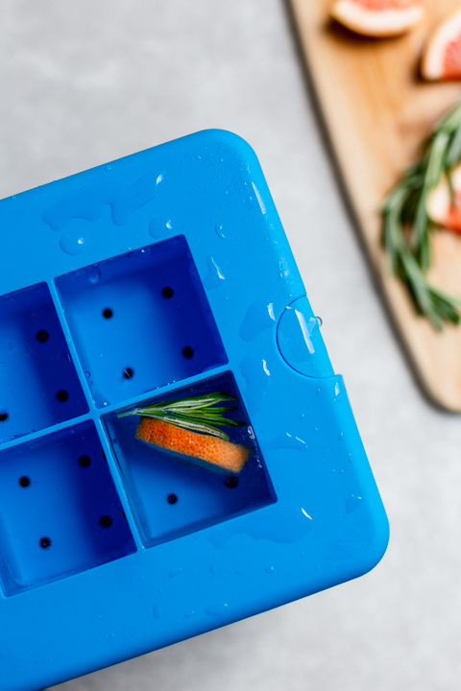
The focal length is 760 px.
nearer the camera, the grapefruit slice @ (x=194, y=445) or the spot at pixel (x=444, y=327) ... grapefruit slice @ (x=194, y=445)
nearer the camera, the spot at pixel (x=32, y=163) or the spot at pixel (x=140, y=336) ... spot at pixel (x=140, y=336)
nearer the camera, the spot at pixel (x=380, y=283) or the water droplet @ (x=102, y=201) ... water droplet @ (x=102, y=201)
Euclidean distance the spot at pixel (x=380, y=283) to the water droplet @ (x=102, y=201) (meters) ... 0.144
